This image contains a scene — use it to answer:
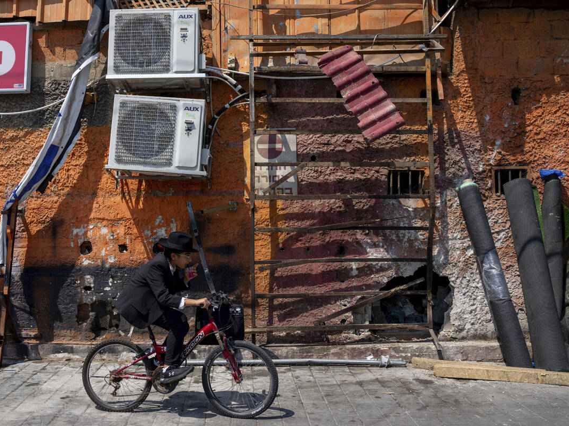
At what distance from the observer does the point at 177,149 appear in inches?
233

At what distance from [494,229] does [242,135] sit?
3303 millimetres

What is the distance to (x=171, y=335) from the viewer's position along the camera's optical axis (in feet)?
14.8

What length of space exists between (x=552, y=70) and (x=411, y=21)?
1.86 metres

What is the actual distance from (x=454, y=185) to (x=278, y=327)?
279cm

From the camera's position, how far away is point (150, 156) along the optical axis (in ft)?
19.5

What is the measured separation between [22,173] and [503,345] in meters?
6.09

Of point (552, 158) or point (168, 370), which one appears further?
point (552, 158)

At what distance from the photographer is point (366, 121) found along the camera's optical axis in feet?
19.3

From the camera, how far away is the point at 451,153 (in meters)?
6.52

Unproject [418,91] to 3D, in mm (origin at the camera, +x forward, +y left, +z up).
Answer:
(6573, -1682, 1519)

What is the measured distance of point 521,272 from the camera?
6.08 metres

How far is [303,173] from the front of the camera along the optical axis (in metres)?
6.42

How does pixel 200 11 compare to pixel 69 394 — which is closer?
pixel 69 394

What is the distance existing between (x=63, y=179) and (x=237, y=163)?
217cm

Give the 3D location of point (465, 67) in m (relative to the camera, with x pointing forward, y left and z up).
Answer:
(6.57, -2.26, 1.82)

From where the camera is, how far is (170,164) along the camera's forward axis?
233 inches

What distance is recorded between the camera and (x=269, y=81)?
647cm

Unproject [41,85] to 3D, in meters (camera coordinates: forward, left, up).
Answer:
(6.55, 3.07, 1.61)

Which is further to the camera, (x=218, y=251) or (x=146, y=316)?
(x=218, y=251)

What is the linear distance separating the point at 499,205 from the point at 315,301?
2.56 metres
